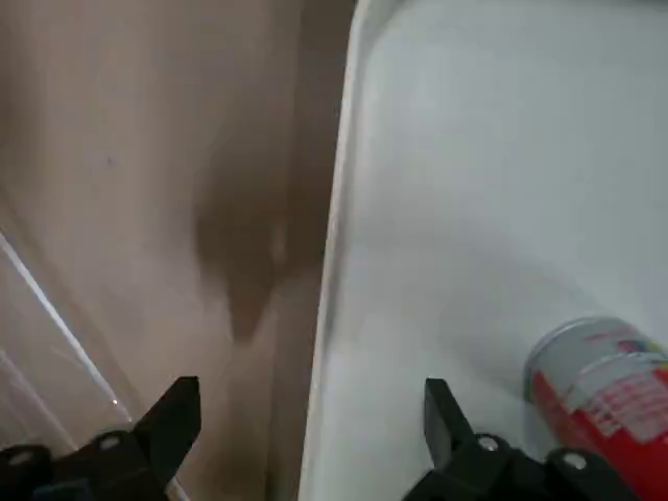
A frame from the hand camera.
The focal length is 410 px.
The distance from the cola @ x=604, y=386 to point x=171, y=366 is seventeen centimetres.
Measured from the camera, the cola @ x=604, y=386 is fourteen centimetres away.
The 3D distance between point x=166, y=57 and point x=157, y=245 comes to seven centimetres.
The camera sees point x=99, y=138 at a depth of fifteen centimetres.
The depth of point x=409, y=124 is fourteen centimetres.
The distance between the lens and point x=75, y=224 is sixteen centimetres.
Measured from the camera, point x=427, y=269 is sixteen centimetres away.
The picture puts point x=171, y=366 at a depth of eighteen centimetres.
